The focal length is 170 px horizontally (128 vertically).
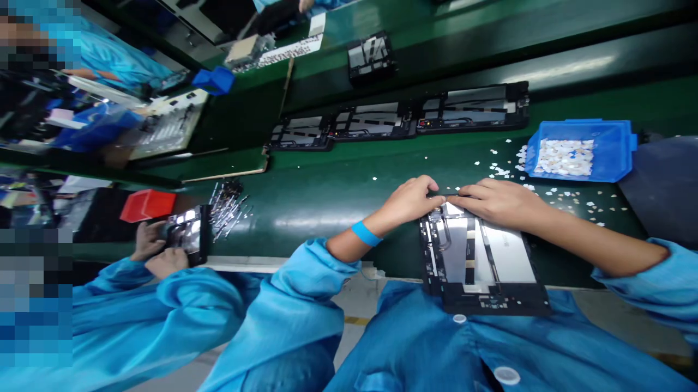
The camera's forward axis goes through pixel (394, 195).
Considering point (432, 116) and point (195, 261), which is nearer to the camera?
point (432, 116)

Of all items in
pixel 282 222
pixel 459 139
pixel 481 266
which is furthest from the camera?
pixel 282 222

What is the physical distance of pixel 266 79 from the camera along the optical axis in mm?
698

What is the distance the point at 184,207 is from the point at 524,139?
1136 mm

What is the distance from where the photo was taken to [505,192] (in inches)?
10.15

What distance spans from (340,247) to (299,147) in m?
0.452

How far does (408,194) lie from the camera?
280 millimetres

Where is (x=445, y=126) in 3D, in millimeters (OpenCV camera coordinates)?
(124, -224, 421)

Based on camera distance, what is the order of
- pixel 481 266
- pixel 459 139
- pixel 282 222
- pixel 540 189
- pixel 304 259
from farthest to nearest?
pixel 282 222 → pixel 459 139 → pixel 540 189 → pixel 481 266 → pixel 304 259

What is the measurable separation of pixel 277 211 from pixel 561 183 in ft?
2.290

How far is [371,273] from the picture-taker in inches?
15.08

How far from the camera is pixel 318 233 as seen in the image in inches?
17.72

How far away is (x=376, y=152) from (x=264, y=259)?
497 millimetres

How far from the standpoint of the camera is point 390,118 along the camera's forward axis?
46.8cm

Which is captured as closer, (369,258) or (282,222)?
(369,258)

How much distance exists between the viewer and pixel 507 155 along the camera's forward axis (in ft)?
1.247

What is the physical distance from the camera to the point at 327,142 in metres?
0.512

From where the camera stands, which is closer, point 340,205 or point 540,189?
point 540,189

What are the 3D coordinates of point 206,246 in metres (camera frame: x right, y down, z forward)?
(-0.599, 0.213, 0.552)

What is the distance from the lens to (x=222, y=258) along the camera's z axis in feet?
1.700

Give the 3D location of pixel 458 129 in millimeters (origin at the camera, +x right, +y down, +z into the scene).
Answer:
(156, -213, 421)

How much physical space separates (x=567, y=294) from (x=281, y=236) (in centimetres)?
69.6

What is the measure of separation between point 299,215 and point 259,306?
0.977 feet
